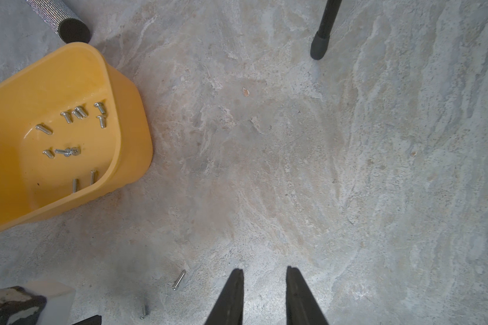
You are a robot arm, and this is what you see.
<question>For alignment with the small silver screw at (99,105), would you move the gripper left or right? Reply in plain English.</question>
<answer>To reach the small silver screw at (99,105), the hand has to go left.</answer>
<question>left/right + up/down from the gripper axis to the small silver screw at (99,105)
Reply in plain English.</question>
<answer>The alignment correction needed for the small silver screw at (99,105) in the gripper's frame is 24.5 centimeters left and 3.0 centimeters up.</answer>
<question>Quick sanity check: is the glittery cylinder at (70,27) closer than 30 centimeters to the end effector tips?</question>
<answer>No.</answer>
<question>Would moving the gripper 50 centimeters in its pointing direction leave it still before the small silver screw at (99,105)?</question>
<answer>No.</answer>
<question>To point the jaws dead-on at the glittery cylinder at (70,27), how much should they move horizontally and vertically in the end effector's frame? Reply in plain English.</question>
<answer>To line the gripper up with the glittery cylinder at (70,27) in its own frame, it should move 28.6 centimeters left and 12.5 centimeters up.</answer>
